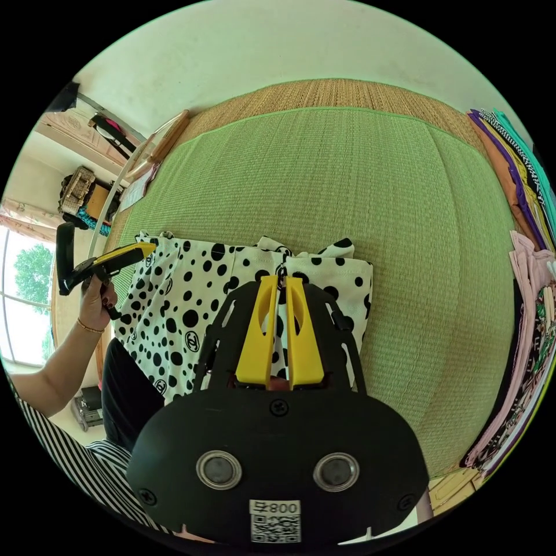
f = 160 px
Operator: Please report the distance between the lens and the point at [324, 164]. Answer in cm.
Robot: The camera is 20.9 centimeters from the point at [324, 164].
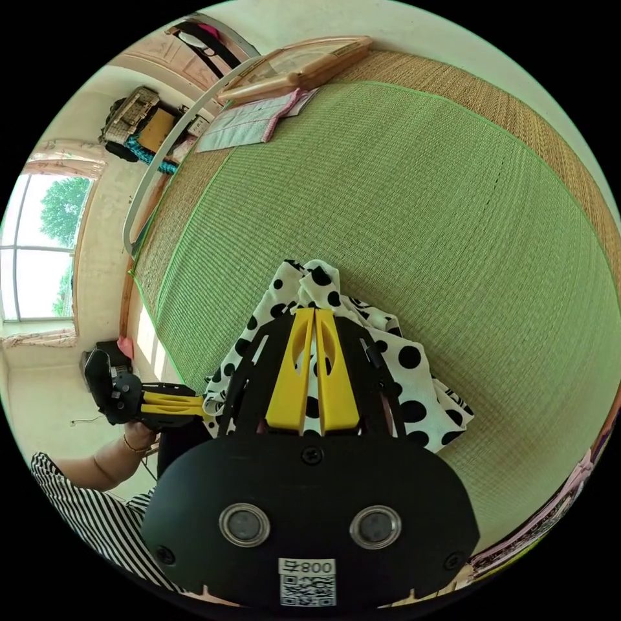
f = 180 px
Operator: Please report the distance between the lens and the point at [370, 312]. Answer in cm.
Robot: The camera is 16.0 centimeters from the point at [370, 312].
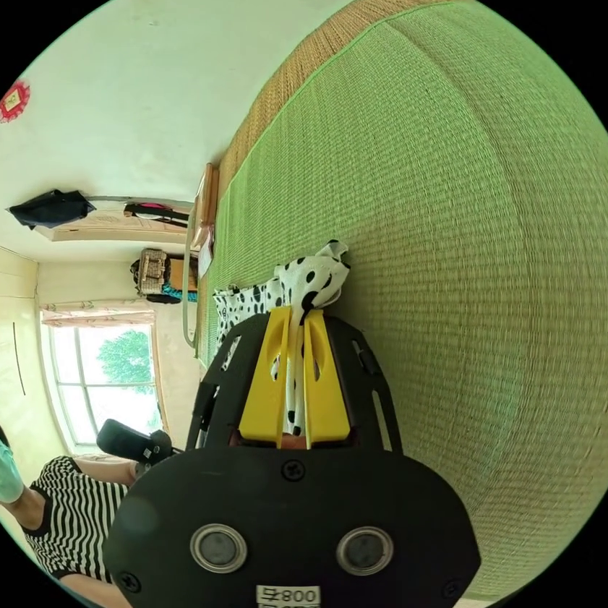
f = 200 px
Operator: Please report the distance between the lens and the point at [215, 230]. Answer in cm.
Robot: The camera is 74.0 centimeters from the point at [215, 230].
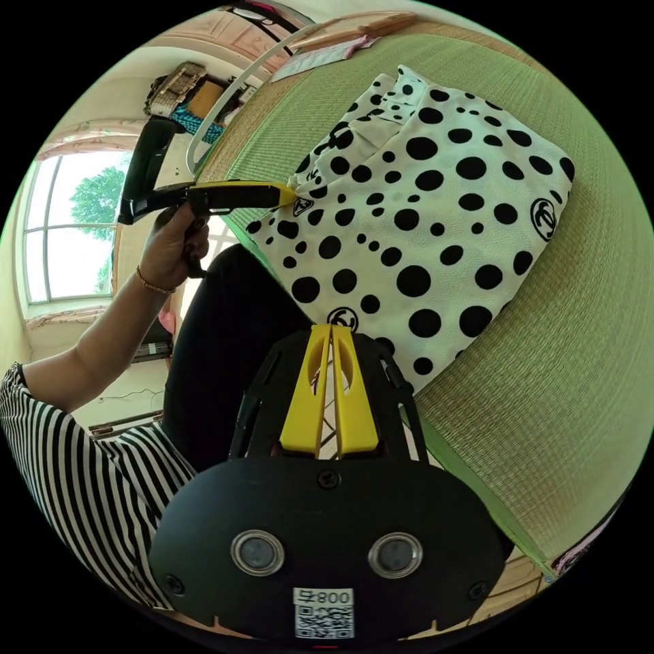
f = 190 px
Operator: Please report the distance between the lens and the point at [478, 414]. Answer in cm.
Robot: The camera is 11.6 centimeters from the point at [478, 414].
